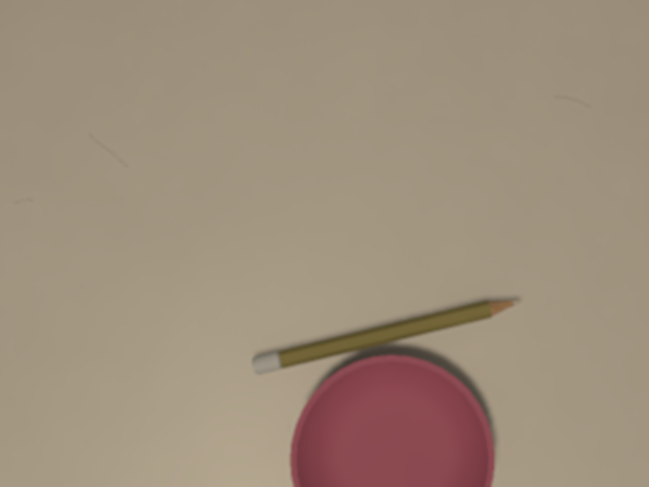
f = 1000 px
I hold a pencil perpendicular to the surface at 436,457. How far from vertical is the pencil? ~1°.
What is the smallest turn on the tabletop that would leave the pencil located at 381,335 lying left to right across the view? ~13°.
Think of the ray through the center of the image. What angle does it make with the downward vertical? ~5°.
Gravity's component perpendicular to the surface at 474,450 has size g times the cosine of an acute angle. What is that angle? ~45°.
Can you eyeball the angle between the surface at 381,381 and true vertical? ~54°.
